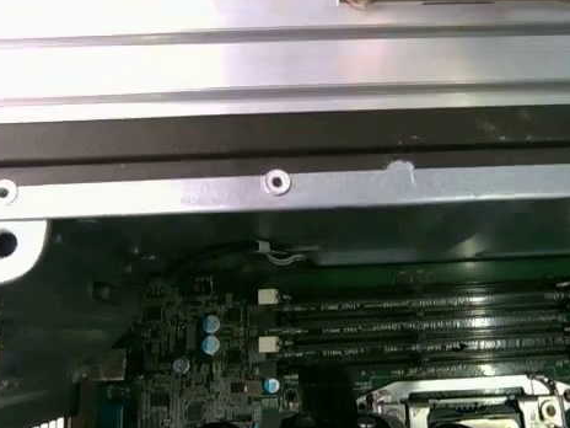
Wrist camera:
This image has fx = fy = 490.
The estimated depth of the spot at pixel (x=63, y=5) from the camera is 29.3 centimetres.
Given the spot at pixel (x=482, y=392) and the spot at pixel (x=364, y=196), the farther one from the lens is the spot at pixel (x=482, y=392).
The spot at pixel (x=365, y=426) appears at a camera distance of 11.4 centimetres.
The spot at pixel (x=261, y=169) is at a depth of 9.0 centimetres.
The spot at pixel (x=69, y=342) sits 13.9 centimetres from the camera.
